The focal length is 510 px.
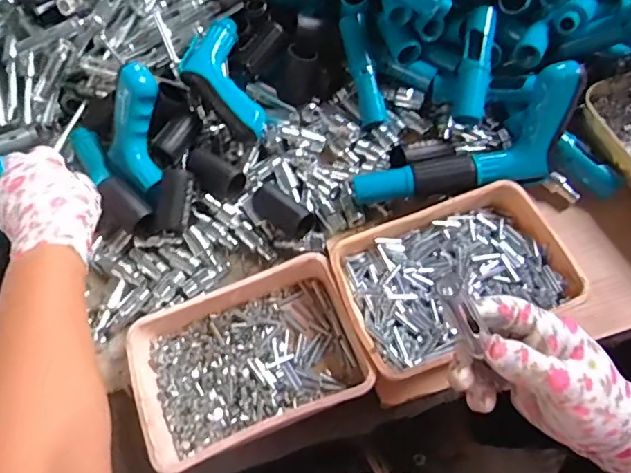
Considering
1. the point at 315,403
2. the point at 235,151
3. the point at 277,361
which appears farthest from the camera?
the point at 235,151

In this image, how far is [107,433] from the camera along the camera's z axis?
371 millimetres

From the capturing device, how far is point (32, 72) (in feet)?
1.972

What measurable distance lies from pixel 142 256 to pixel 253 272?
0.124 metres

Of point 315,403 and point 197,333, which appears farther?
point 197,333

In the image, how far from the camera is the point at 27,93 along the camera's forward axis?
598 mm

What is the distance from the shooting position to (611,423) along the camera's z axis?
333 mm

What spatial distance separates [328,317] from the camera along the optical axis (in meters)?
0.502

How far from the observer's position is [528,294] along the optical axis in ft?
1.531

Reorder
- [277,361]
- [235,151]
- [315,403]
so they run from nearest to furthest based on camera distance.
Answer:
1. [315,403]
2. [277,361]
3. [235,151]

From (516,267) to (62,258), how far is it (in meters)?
0.405

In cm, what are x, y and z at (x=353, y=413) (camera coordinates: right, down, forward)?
(3.5, 16.6, 47.6)

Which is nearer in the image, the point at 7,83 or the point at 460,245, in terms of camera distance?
the point at 460,245

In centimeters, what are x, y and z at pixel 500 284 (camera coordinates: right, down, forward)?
(17.4, 4.5, 47.8)

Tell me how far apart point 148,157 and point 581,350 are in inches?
18.21

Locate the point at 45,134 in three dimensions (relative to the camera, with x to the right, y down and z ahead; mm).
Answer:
(-322, -122, 605)

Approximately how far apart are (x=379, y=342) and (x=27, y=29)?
53.3cm

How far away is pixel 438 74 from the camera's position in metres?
0.580

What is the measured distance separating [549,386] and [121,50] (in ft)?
1.898

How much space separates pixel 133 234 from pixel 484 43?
1.391ft

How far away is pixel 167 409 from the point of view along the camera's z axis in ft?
1.543

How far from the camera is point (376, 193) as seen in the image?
0.518m
